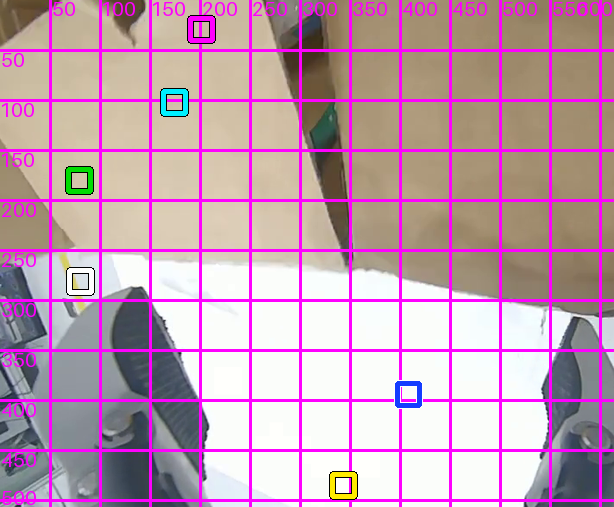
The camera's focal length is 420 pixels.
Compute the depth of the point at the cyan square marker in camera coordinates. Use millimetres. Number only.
181
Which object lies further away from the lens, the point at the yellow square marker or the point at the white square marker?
point at the white square marker
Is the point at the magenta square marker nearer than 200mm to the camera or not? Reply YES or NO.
YES.
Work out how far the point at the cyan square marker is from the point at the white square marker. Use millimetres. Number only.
2319
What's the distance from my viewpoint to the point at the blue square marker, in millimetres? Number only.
374
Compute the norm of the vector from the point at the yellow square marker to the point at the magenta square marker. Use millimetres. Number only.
491
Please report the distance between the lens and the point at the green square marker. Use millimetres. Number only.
264
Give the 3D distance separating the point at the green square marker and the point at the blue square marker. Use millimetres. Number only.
309
